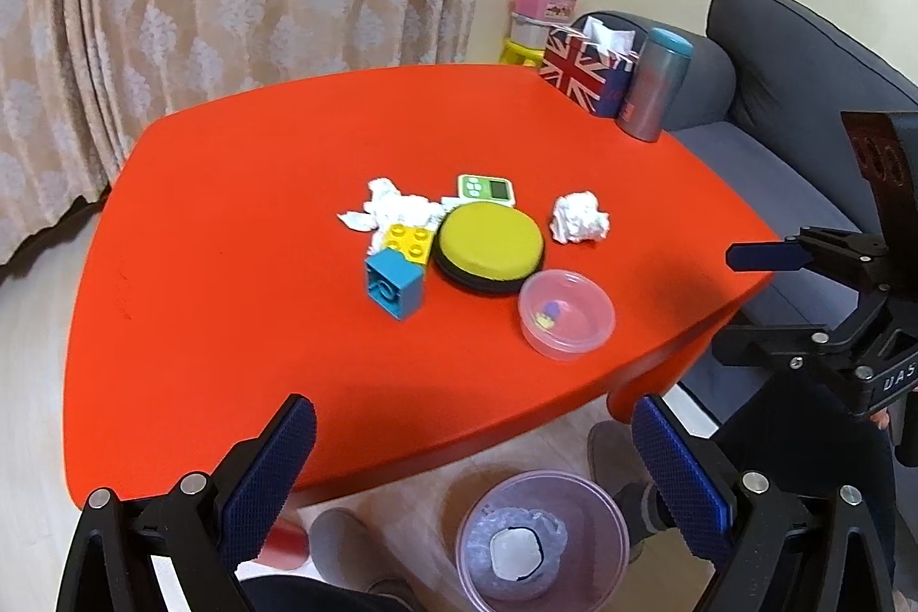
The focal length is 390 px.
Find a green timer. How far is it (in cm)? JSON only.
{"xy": [486, 189], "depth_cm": 32.9}
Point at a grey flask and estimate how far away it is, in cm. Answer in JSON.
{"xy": [654, 84], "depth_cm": 42.0}
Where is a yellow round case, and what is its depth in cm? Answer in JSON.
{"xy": [489, 246], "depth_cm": 25.4}
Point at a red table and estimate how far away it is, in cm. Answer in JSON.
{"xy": [215, 243], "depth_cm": 25.4}
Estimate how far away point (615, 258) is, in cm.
30.7
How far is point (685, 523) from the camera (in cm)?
7.0
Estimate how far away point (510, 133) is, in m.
0.42
